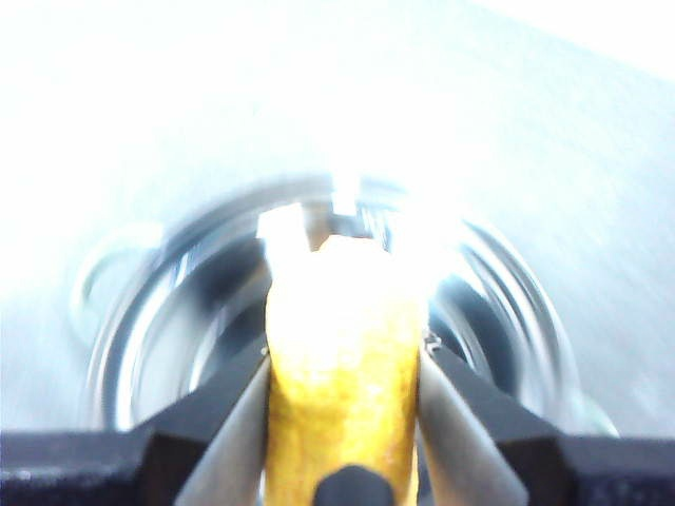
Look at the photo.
**How far away from the viewer does the point at (x=544, y=73) sit?**
Approx. 50.3 cm

**Between the corn at (x=344, y=359) and the point at (x=174, y=392), what's the distance?**
Approx. 20.9 cm

**please estimate depth for the point at (x=114, y=53)**
Approx. 53.3 cm

